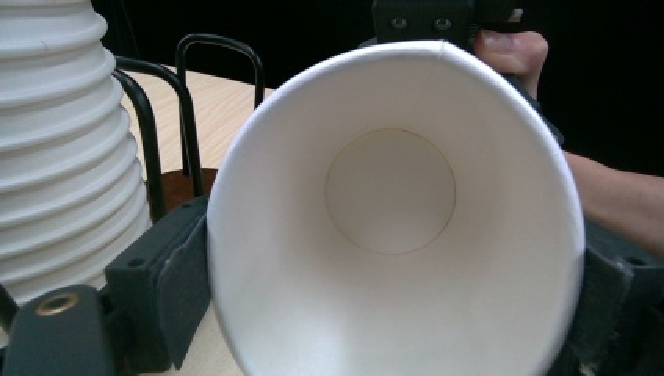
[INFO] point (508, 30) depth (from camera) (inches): 7.0
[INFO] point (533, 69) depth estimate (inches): 6.9
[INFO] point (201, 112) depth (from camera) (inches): 17.4
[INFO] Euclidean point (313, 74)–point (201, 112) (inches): 16.6
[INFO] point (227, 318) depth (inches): 2.9
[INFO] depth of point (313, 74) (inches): 2.5
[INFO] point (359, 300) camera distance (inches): 3.8
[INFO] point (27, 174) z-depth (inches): 4.1
